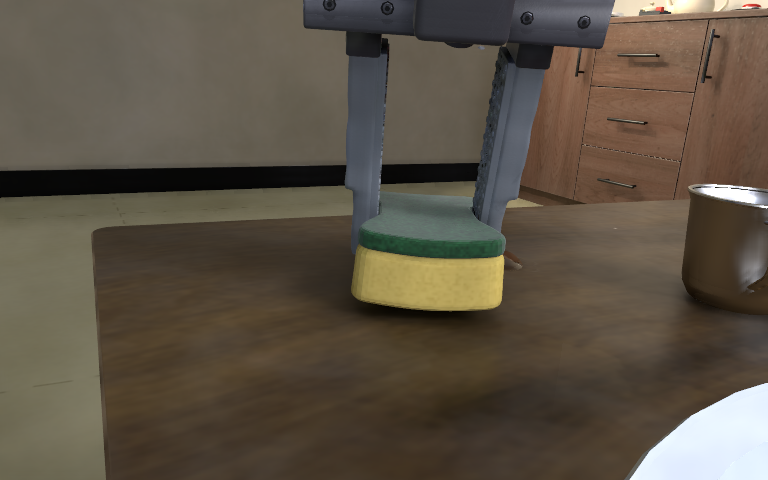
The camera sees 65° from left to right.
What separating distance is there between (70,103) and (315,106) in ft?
3.28

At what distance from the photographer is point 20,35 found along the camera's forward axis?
213.9 centimetres

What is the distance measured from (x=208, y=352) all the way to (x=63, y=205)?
225.5 centimetres

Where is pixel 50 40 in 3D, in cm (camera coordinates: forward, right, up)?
(218.6, -121.8, 72.8)

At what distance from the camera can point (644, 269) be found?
0.36 meters

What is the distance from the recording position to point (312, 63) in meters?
2.68

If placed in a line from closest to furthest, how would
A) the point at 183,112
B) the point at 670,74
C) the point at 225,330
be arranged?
the point at 225,330 → the point at 670,74 → the point at 183,112

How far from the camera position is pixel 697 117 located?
2033 mm

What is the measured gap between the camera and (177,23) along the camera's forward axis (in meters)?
2.37

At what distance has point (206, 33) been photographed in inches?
95.90

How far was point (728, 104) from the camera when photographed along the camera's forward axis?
193.8cm

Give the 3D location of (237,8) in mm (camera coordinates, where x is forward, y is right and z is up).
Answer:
(2468, -604, 954)

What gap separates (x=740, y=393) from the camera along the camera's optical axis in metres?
0.08

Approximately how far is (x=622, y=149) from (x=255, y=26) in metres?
1.57

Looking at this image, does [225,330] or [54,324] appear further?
[54,324]

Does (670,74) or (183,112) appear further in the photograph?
(183,112)

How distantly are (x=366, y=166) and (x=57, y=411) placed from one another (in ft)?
2.91

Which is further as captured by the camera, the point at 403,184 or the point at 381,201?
the point at 403,184

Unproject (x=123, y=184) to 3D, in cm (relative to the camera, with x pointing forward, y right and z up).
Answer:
(242.5, -105.5, 22.5)

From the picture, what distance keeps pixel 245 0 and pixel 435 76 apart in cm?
100.1

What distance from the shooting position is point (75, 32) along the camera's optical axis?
221.7 centimetres

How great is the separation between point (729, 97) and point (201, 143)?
6.517 ft

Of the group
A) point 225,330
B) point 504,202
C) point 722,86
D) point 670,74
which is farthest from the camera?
point 670,74
